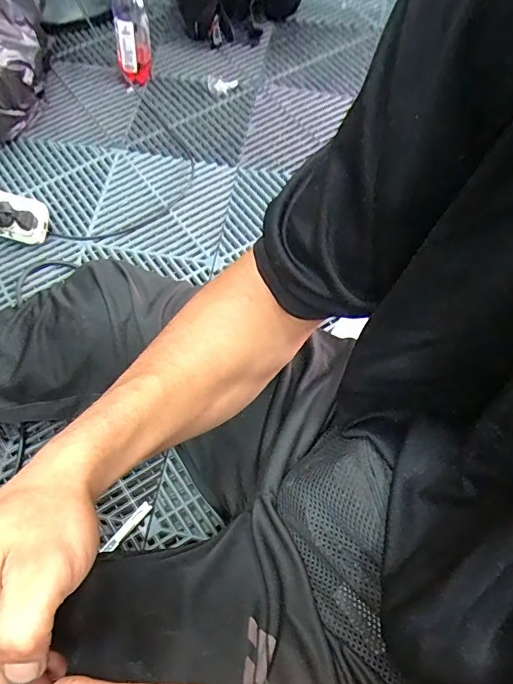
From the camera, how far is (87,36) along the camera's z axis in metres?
0.938

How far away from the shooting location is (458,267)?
0.256 meters

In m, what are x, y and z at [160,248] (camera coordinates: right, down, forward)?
(-0.151, -0.127, 0.712)

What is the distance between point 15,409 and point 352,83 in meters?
0.794

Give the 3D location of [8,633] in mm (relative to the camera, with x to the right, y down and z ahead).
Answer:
(-99, 116, 147)

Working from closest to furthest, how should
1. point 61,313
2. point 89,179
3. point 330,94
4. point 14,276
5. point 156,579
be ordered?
point 156,579
point 61,313
point 14,276
point 89,179
point 330,94

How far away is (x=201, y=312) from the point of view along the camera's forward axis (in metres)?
0.331

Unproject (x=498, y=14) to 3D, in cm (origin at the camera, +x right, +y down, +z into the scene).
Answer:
(8.8, -11.9, 23.3)

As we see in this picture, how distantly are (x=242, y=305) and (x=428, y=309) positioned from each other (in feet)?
0.393

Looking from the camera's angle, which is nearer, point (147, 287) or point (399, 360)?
point (399, 360)

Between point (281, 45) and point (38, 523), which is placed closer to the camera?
point (38, 523)

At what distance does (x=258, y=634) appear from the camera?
28.0cm

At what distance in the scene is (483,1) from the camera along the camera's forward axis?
0.777ft

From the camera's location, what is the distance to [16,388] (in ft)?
1.527

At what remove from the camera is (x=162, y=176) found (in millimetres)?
788

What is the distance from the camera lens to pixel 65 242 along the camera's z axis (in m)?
0.694

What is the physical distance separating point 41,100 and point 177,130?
23.2 centimetres

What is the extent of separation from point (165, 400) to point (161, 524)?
11.01 inches

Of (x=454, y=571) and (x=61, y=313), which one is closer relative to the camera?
(x=454, y=571)

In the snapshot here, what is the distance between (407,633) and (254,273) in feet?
0.828

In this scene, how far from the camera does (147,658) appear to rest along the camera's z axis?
0.243 m

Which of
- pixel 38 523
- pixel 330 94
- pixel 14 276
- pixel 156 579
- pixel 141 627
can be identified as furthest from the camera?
pixel 330 94

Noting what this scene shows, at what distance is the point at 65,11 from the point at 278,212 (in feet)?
2.761
